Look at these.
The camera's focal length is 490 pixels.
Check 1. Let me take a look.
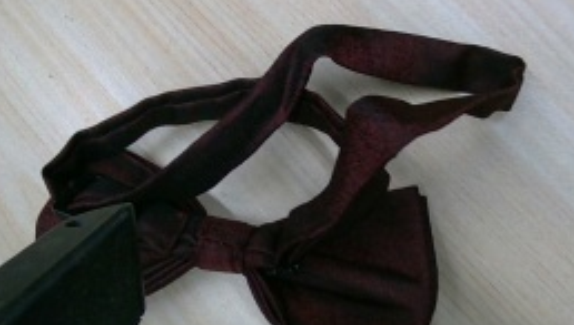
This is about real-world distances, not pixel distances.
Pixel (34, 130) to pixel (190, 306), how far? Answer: 3.3 in
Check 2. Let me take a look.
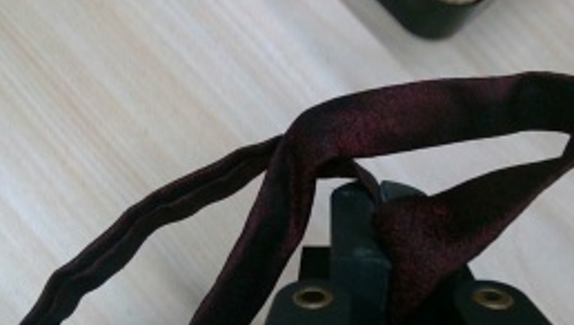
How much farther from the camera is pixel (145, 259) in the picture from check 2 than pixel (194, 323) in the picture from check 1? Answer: 1.3 in
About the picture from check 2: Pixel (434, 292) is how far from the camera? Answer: 3.1 in
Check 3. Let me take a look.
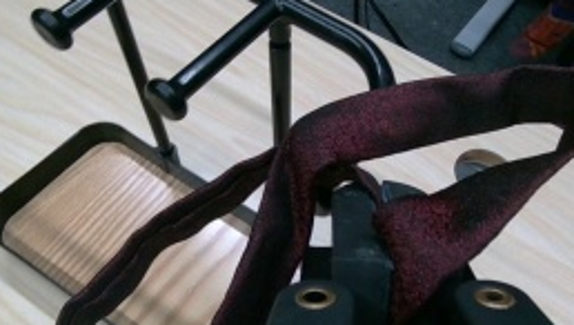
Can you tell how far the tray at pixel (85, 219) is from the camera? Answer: 12.4 in
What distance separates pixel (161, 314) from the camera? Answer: 11.1 in
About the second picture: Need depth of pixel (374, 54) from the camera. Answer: 8.5 in
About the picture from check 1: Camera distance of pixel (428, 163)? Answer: 5.8 in
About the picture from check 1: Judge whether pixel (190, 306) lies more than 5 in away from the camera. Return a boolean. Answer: True
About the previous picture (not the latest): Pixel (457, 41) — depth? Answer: 8.7 in
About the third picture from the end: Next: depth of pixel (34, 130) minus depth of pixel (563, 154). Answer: 1.6 in
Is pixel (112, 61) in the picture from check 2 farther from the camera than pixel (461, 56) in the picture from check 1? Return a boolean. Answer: True
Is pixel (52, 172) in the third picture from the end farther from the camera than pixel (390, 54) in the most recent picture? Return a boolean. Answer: False
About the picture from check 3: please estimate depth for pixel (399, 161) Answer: 14.1 in
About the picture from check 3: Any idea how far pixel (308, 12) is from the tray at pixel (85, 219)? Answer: 8.9 in
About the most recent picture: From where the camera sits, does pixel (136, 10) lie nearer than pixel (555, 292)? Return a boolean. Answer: False
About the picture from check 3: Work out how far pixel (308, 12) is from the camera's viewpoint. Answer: 5.9 in
